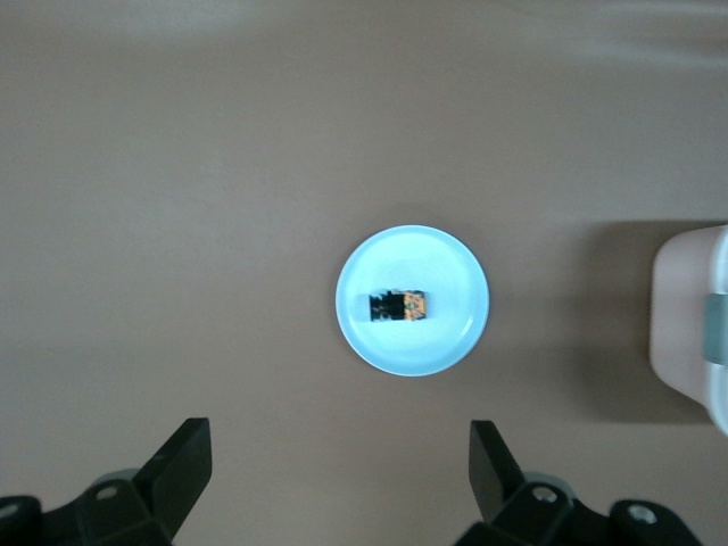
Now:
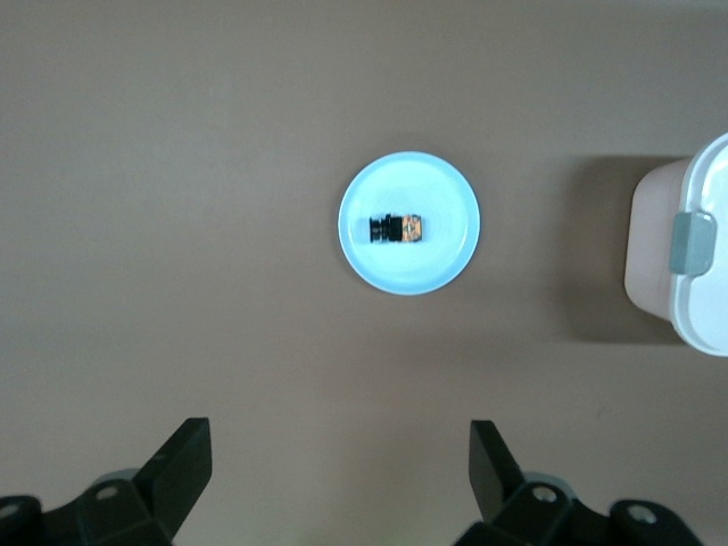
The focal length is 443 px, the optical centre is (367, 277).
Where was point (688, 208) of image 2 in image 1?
[720, 290]
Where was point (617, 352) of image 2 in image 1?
[646, 433]
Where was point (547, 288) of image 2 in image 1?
[565, 364]
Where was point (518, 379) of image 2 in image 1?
[537, 464]
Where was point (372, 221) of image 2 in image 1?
[372, 298]
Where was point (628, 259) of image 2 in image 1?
[652, 333]
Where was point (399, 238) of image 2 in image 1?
[402, 316]
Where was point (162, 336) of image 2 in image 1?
[150, 422]
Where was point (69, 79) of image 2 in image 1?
[60, 158]
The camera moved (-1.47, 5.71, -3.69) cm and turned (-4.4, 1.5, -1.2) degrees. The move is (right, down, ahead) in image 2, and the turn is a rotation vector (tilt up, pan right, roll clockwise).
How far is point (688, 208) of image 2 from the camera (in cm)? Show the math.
Same point in image 1: (720, 290)
Lens distortion: small
Without the rotation = (720, 290) rotated by (4.4, -1.5, 1.2) degrees = (701, 263)
Parallax in y = 263 − 208 = 55 px
Pixels from centre = 263 − 277 = -14 px
Depth = (focal length × move down − pixels from centre × move ahead) ÷ parallax = (443 × 5.71 − (-14) × (-3.69)) ÷ 55 = (2529.53 − 51.66) ÷ 55 = 2477.87 ÷ 55 = 45.1 cm
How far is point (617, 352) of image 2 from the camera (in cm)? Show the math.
Same point in image 1: (646, 433)
Lens distortion: small
Without the rotation = (646, 433) rotated by (4.4, -1.5, 1.2) degrees = (621, 399)
Parallax in y = 399 − 352 = 47 px
Pixels from centre = 399 − 277 = 122 px
Depth = (focal length × move down − pixels from centre × move ahead) ÷ parallax = (443 × 5.71 − 122 × (-3.69)) ÷ 47 = (2529.53 − (-450.18)) ÷ 47 = 2979.71 ÷ 47 = 63.4 cm
